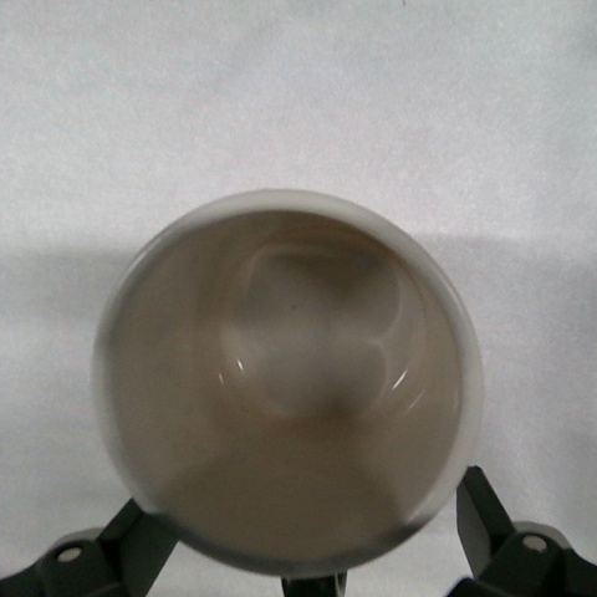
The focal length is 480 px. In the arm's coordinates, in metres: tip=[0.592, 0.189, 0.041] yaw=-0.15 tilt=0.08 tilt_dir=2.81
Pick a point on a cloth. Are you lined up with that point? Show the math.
Cloth: at (524, 136)
Going straight down, the gripper lands at: (319, 475)
Error right in the image ≈ 0.074 m
Error up in the image ≈ 0.116 m
Image right, in the arm's axes = (cos(yaw), sin(yaw)) = (cos(-0.15), sin(-0.15)) = (0.989, -0.149)
Image up, in the arm's axes = (-sin(yaw), cos(yaw)) = (0.149, 0.989)
Move = error right × image right + error up × image up = 0.074 × (0.989, -0.149) + 0.116 × (0.149, 0.989) = (0.090, 0.104) m
Target = tip + move = (0.592, 0.189) + (0.090, 0.104) = (0.682, 0.293) m
Length of the move = √(0.090² + 0.104²) = 0.138 m
Lined up (within 0.02 m)? 0.138 ≥ 0.02, so no
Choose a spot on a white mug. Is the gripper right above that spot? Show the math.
White mug: at (289, 392)
Going straight down, the gripper lands at: (319, 475)
Error right in the image ≈ -0.014 m
Error up in the image ≈ 0.023 m
Image right, in the arm's axes = (cos(yaw), sin(yaw)) = (cos(-0.15), sin(-0.15)) = (0.989, -0.149)
Image up, in the arm's axes = (-sin(yaw), cos(yaw)) = (0.149, 0.989)
Move = error right × image right + error up × image up = -0.014 × (0.989, -0.149) + 0.023 × (0.149, 0.989) = (-0.010, 0.025) m
Target = tip + move = (0.592, 0.189) + (-0.010, 0.025) = (0.582, 0.214) m
Length of the move = √((-0.010)² + 0.025²) = 0.027 m
Lined up (within 0.02 m)? 0.027 ≥ 0.02, so no
